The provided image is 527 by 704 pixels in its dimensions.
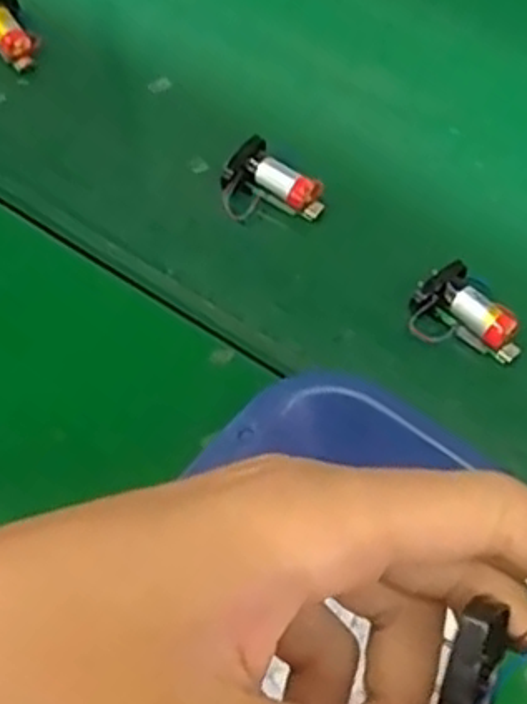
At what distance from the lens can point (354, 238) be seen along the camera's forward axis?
0.46 metres

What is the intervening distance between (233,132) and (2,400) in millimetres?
189

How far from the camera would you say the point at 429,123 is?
499mm

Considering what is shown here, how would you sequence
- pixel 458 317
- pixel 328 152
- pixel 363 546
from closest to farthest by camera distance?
pixel 363 546 → pixel 458 317 → pixel 328 152

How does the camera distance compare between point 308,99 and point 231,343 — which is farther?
point 308,99

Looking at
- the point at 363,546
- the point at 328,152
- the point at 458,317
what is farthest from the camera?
the point at 328,152

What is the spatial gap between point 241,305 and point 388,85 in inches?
6.94

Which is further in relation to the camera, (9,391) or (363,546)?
(9,391)

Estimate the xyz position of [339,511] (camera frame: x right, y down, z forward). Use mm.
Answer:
(13, 28, 163)

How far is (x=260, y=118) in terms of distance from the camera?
0.51m

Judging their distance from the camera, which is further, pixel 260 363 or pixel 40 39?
pixel 40 39

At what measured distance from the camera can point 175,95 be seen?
53.0 cm

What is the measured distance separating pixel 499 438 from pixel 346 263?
0.12 m

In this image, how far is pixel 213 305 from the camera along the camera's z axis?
43.9 cm

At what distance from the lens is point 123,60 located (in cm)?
54.0

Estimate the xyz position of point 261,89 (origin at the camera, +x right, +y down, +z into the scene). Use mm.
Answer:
(-1, -150, 532)

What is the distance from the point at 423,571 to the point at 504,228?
0.30 meters

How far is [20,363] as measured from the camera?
1.399 feet

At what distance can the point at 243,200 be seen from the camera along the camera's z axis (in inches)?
18.71

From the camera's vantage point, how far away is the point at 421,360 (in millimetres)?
425

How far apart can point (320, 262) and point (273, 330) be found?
0.05 meters

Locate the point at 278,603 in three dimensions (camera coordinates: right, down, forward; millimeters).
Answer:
(3, 44, 163)

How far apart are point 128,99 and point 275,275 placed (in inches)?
5.93
